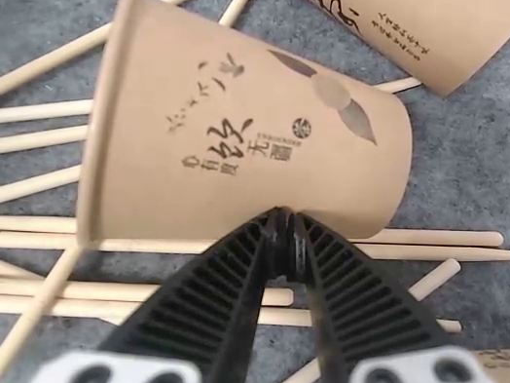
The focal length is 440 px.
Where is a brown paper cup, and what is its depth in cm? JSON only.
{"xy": [219, 128], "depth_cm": 10.5}
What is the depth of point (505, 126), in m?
0.195
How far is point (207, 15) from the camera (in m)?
0.198
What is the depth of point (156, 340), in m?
0.080
